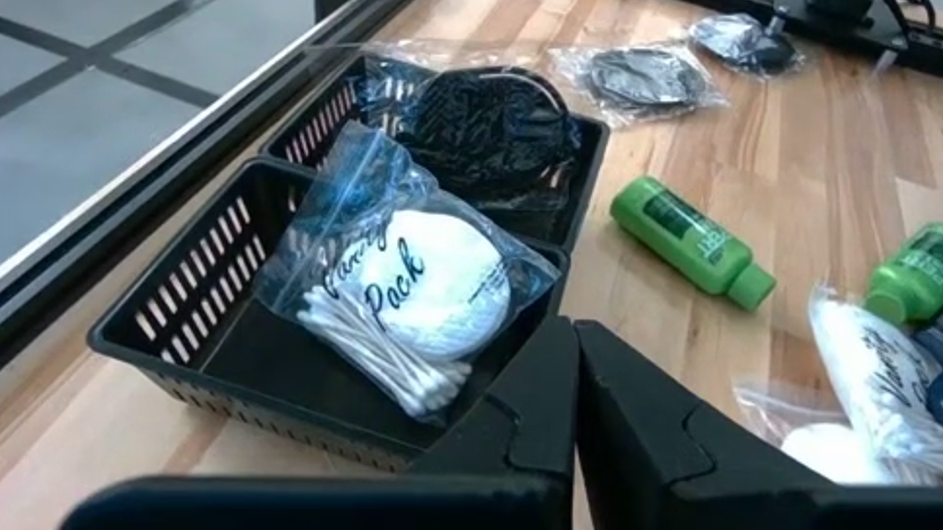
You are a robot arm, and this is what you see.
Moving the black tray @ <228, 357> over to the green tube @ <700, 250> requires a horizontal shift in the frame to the right.
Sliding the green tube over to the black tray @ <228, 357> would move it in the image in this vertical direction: down.
